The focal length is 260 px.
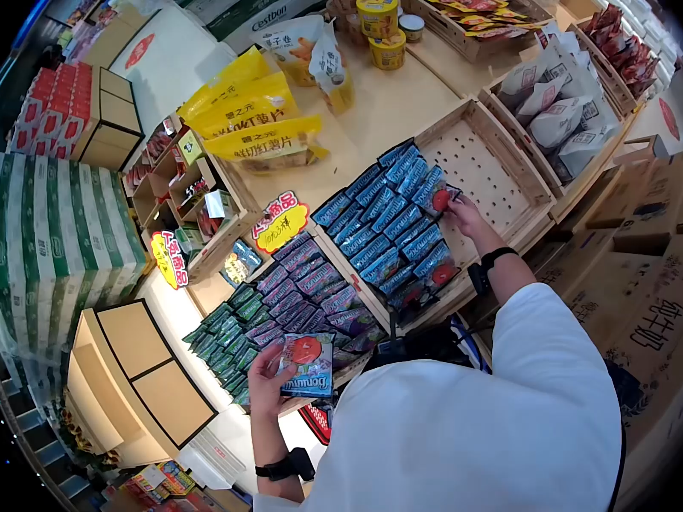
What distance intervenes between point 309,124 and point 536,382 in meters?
0.655

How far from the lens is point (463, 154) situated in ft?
2.213

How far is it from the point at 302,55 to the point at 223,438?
2.483m

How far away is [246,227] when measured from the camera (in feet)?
2.572

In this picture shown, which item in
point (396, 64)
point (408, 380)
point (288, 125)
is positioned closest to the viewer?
point (408, 380)

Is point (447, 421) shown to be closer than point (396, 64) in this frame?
Yes

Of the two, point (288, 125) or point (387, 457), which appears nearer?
point (387, 457)

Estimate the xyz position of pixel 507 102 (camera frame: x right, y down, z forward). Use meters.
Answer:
(0.476, -0.445, 0.547)

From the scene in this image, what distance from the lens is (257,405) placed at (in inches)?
16.03

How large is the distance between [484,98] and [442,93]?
156 millimetres

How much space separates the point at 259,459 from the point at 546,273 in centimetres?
90.1

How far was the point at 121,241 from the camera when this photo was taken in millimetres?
1294

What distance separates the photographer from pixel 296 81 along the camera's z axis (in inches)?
28.59

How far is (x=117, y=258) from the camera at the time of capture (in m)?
1.201

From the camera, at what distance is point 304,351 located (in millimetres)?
479

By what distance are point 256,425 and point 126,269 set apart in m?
1.558

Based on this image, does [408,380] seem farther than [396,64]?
No

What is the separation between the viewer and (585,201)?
0.702 m

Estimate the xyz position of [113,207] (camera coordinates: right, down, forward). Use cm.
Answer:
(-159.5, -32.9, 127.9)

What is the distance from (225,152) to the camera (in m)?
0.615

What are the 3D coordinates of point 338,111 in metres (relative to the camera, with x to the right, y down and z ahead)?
(-0.011, -0.442, 0.714)

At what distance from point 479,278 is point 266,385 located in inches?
18.66

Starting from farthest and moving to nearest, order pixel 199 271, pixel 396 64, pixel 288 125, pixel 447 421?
pixel 199 271, pixel 396 64, pixel 288 125, pixel 447 421
